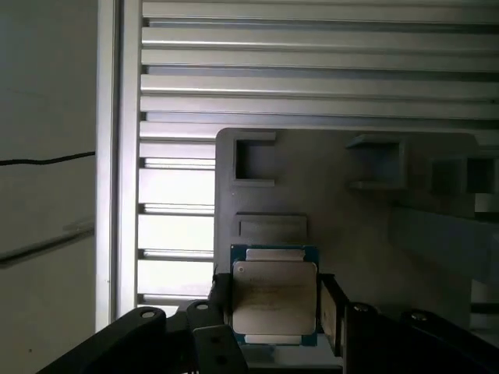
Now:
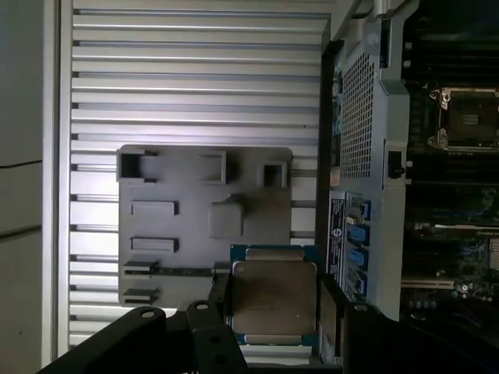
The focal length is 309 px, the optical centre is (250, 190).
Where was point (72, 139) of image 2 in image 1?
[140, 120]
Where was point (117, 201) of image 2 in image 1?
[212, 214]
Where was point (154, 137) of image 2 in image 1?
[268, 117]
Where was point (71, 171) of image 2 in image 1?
[139, 166]
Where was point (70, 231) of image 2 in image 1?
[138, 259]
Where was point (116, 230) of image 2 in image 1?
[210, 257]
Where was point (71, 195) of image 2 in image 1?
[138, 201]
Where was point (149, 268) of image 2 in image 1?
hidden
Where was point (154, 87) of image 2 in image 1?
[269, 42]
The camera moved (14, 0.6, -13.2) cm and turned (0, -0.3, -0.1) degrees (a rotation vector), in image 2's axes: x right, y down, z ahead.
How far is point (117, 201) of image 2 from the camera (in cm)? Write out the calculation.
Same point in image 1: (212, 214)
Lens distortion: small
With the camera's turn undone = (212, 214) rotated by (0, 0.3, 0.1) degrees = (214, 214)
Parallax in x = 214 - 117 = 97 px
Pixels from centre = 214 - 250 = -36 px
Depth = (focal length * move right - pixels from centre * move ahead) / parallax = (309 * 14 - (-36) * (-13.2)) / 97 = (4326 - 475.2) / 97 = 3850.8 / 97 = 39.7 cm
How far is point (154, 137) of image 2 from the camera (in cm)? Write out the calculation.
Same point in image 1: (268, 117)
Lens distortion: small
With the camera's turn undone = (268, 117) rotated by (0, 0.3, 0.1) degrees = (270, 117)
Parallax in x = 270 - 154 = 116 px
Pixels from centre = 270 - 250 = 20 px
Depth = (focal length * move right - pixels from centre * move ahead) / parallax = (309 * 14 - 20 * (-13.2)) / 116 = (4326 - (-264)) / 116 = 4590 / 116 = 39.6 cm
